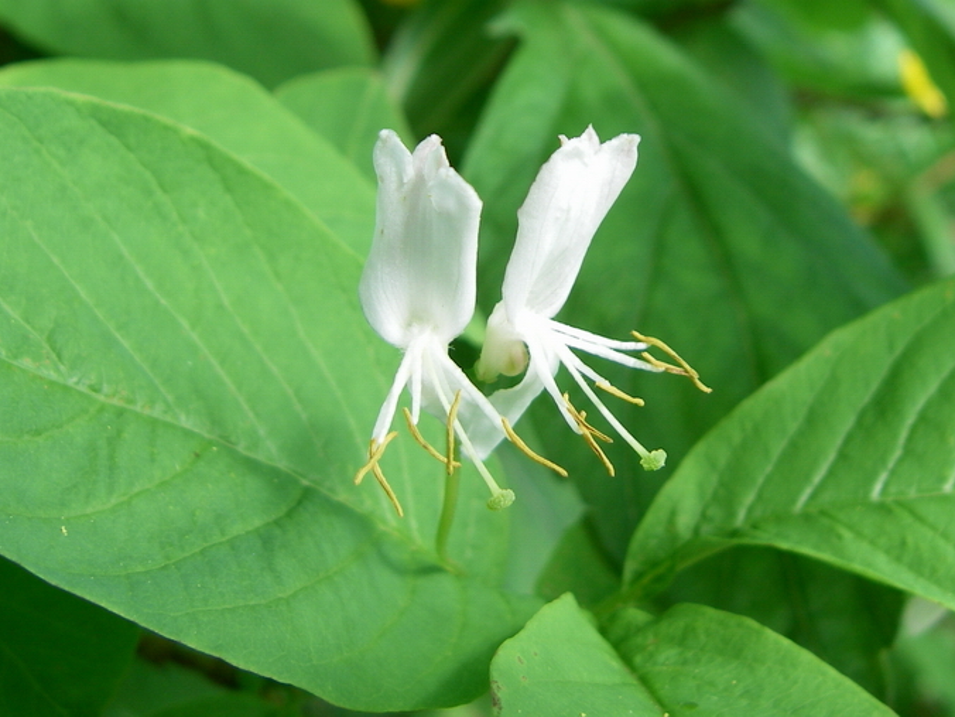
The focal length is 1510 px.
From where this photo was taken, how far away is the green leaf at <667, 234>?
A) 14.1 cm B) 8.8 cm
A
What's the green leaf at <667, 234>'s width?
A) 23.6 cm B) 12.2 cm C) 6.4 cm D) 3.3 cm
D
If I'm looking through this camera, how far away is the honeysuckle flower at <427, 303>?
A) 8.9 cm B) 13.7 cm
A
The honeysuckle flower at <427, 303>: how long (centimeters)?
2.2 cm
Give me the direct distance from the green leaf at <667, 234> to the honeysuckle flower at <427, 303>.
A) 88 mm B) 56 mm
B
